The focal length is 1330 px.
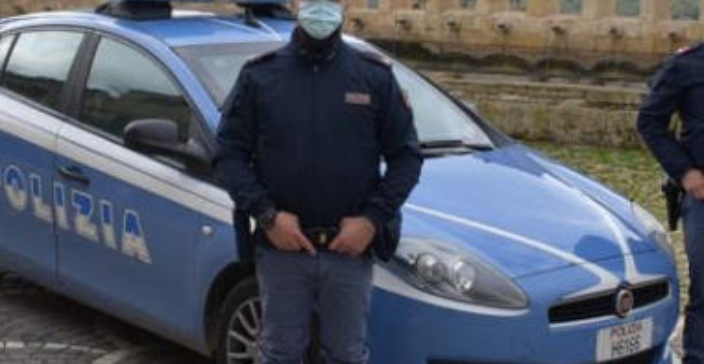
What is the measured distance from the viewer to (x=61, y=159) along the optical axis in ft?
21.6

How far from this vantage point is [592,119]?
1571cm

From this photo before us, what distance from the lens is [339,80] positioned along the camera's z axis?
4.71m

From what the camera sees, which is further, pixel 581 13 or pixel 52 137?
pixel 581 13

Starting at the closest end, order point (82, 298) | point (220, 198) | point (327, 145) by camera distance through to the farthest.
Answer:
point (327, 145) → point (220, 198) → point (82, 298)

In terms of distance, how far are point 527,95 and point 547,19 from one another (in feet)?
4.95

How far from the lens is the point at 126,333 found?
276 inches

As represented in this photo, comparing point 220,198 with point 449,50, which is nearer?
point 220,198

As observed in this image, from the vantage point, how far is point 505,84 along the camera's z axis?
16.4 meters

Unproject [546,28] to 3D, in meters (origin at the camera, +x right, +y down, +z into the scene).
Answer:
(2.54, -2.01, 17.24)

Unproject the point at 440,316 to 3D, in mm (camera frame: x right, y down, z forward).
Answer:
(334, 506, 5008)

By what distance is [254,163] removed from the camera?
4.81 metres

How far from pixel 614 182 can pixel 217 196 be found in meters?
8.08

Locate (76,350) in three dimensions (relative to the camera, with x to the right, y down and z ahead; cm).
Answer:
(-138, 84, 672)

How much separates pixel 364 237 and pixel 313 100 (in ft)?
1.69

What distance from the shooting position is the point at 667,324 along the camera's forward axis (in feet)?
18.2

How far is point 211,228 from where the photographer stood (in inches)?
221

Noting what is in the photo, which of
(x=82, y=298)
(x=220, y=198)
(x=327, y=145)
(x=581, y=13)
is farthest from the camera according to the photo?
(x=581, y=13)

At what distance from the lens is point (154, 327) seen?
6125 mm

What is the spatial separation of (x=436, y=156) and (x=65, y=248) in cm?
193

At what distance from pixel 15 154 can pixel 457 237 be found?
2808 mm

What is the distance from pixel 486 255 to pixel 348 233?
741 mm

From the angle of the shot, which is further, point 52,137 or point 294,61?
point 52,137
